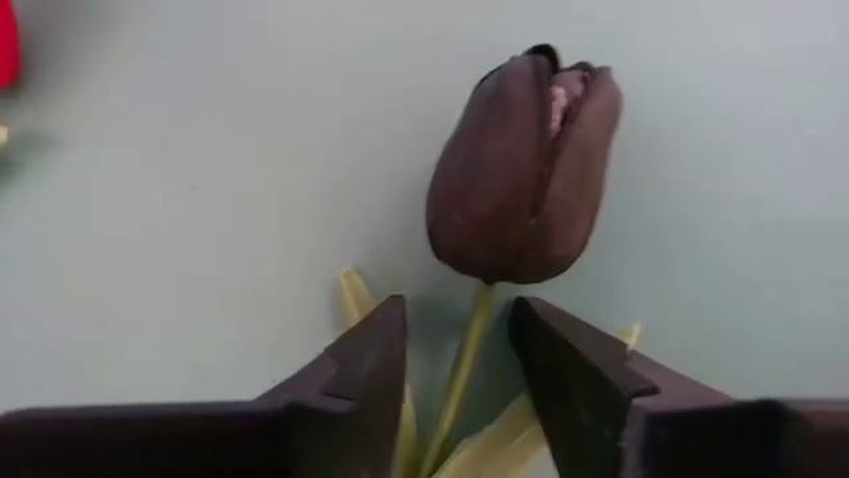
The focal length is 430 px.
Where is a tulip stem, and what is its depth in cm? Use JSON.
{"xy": [467, 357], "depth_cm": 9.5}
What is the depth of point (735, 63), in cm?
8.4
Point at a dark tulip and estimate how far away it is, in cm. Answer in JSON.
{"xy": [518, 183], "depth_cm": 7.2}
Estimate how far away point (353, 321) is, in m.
0.102
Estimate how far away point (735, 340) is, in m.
0.085
